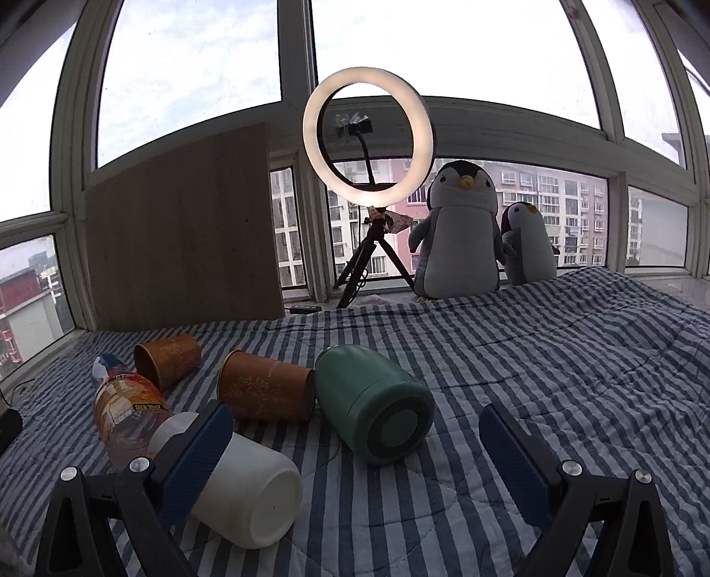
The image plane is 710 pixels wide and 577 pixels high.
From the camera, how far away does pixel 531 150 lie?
21.89 inches

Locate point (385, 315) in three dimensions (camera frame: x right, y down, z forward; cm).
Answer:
(5.1, 4.5, 49.6)

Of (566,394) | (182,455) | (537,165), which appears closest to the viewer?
(182,455)

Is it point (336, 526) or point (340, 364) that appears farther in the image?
point (340, 364)

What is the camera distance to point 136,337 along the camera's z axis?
1.655ft

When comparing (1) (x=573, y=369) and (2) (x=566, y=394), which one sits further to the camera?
(1) (x=573, y=369)

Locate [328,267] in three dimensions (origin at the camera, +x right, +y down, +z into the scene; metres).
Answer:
(-0.057, -0.046, 0.649)

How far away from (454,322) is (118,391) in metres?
0.450

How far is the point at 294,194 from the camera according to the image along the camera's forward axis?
0.626 meters

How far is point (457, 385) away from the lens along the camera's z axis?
0.291 metres

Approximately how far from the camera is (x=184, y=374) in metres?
0.344

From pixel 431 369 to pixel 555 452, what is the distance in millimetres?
178

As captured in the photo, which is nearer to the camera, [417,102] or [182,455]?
[182,455]

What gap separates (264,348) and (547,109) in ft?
2.958

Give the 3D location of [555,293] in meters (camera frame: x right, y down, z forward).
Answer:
(0.382, 0.001, 0.470)

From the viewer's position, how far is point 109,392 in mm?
184

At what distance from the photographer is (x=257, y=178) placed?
0.527m

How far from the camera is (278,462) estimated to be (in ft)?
0.473

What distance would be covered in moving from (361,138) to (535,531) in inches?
22.74

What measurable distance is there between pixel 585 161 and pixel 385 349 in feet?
2.420

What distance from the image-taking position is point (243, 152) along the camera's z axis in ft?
1.698

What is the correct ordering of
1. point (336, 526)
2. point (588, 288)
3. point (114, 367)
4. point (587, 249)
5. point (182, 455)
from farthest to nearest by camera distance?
1. point (587, 249)
2. point (588, 288)
3. point (114, 367)
4. point (336, 526)
5. point (182, 455)

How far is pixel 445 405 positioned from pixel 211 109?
0.737 m
